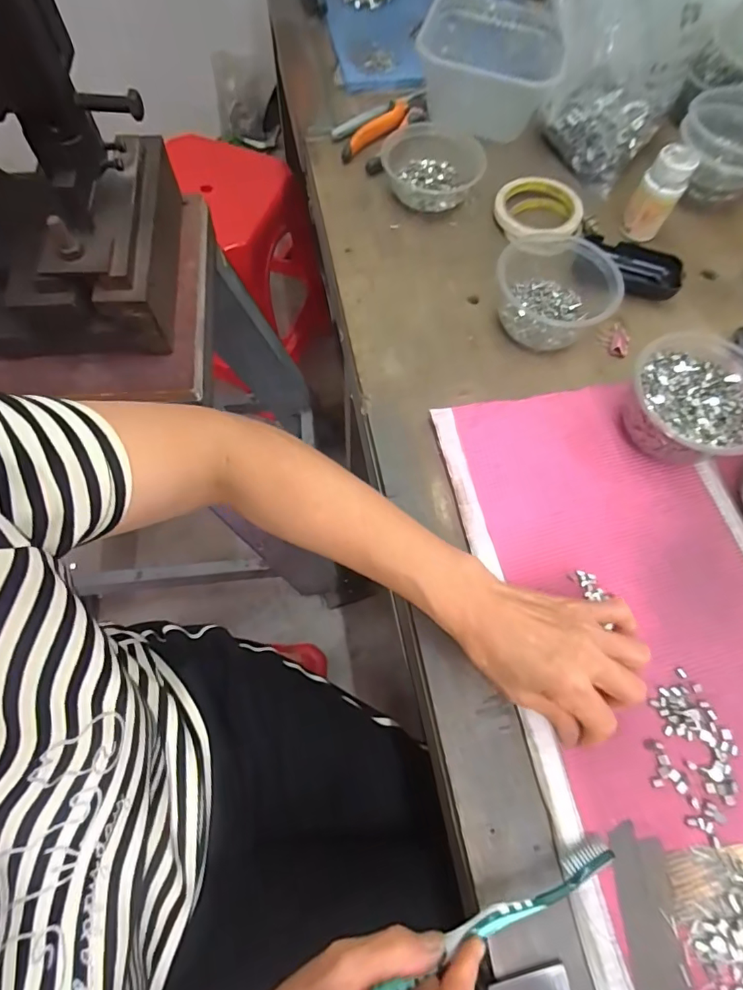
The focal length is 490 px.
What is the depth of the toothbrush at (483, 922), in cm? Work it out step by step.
Opposite edges: (396, 989), (608, 846)
Physical size across the view ≈ 15.4 cm
Size in pixels = √((608 - 396)² + (989 - 846)²) = 256 px
Depth = focal length · physical size / size in pixels = 490 · 15.4 / 256 = 29.5 cm
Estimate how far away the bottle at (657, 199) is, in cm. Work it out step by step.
Opposite edges: (690, 146), (628, 238)
Physical size across the view ≈ 12.0 cm
Size in pixels = √((690 - 628)² + (238 - 146)²) = 111 px
Depth = focal length · physical size / size in pixels = 490 · 12.0 / 111 = 53.0 cm
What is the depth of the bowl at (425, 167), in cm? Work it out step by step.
Opposite edges: (381, 165), (486, 165)
Physical size across the view ≈ 12.3 cm
Size in pixels = 486 - 381 = 105 px
Depth = focal length · physical size / size in pixels = 490 · 12.3 / 105 = 57.4 cm
